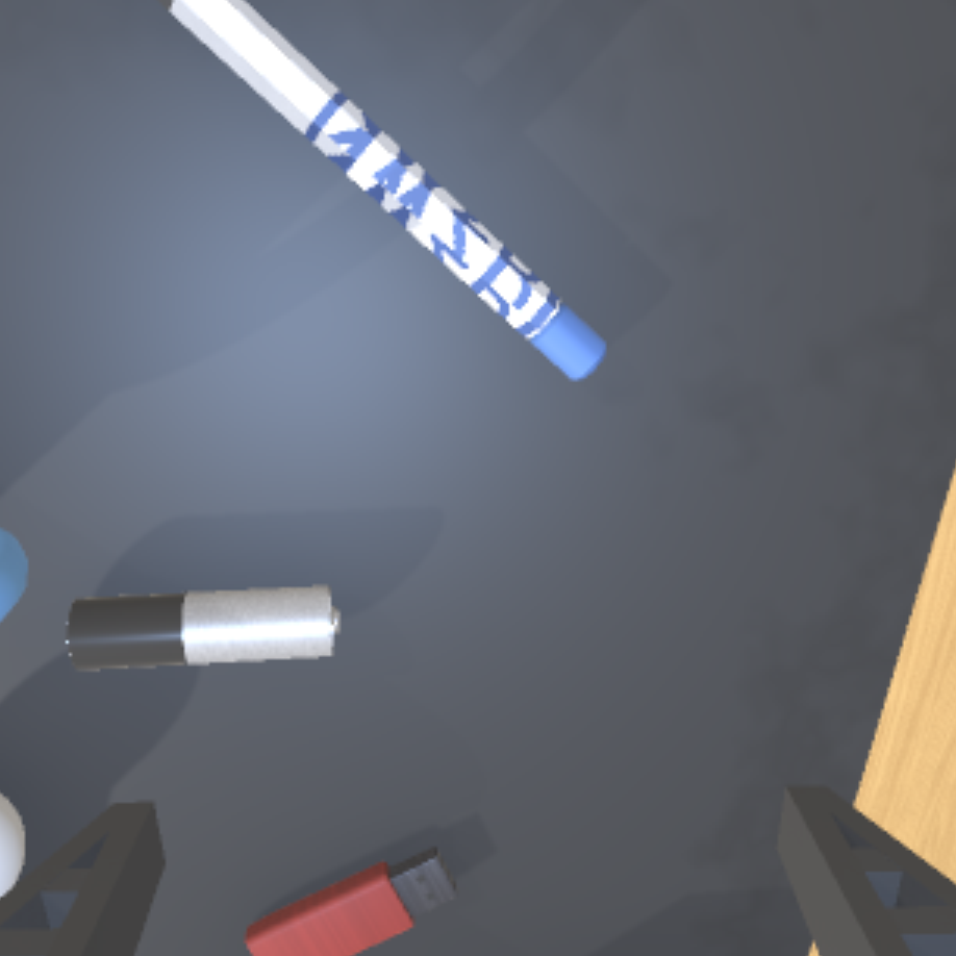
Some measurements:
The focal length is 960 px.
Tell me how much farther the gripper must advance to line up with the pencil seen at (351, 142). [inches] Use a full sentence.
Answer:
The forward distance from the fingertips along the approach axis to the pencil seen at (351, 142) is 4.2 inches.
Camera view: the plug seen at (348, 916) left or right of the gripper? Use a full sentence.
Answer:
The plug seen at (348, 916) is positioned to the gripper's left.
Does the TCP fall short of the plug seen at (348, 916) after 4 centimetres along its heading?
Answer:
Yep
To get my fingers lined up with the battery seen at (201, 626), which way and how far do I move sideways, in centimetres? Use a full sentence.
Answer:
The left/right displacement of the battery seen at (201, 626) relative to the tool tip is 5.1 centimetres to the left.
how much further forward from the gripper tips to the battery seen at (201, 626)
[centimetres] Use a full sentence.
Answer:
To be level with the battery seen at (201, 626), the gripper must still advance 8.8 centimetres.
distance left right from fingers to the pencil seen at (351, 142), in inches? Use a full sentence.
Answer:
The sideways correction needed to align the end effector with the pencil seen at (351, 142) is 0.8 inches to the left.
